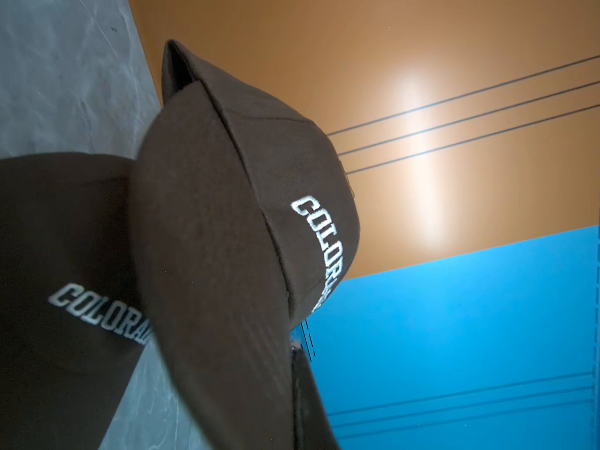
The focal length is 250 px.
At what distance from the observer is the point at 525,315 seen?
0.572 meters

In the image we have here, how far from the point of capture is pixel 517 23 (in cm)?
43.3

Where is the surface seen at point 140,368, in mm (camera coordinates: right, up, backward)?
(-178, -150, -276)

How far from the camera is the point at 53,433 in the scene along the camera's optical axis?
0.537 ft

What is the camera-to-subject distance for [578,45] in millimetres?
442

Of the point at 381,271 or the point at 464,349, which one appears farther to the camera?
the point at 464,349

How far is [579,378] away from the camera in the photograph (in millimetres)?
611

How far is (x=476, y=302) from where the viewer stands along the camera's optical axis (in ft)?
1.847

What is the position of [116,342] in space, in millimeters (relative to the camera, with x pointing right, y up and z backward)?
(-127, -76, -170)

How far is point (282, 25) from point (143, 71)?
0.245 metres

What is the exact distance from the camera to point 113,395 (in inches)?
8.36

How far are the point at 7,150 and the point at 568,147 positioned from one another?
787 mm

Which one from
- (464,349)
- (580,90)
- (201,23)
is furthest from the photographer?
(464,349)

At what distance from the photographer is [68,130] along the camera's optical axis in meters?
0.244

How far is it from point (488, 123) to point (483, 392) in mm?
571

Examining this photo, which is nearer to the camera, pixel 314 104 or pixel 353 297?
pixel 314 104

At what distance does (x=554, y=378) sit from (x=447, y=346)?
0.870ft

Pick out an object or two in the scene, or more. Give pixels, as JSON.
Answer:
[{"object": "held cap", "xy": [218, 233]}]
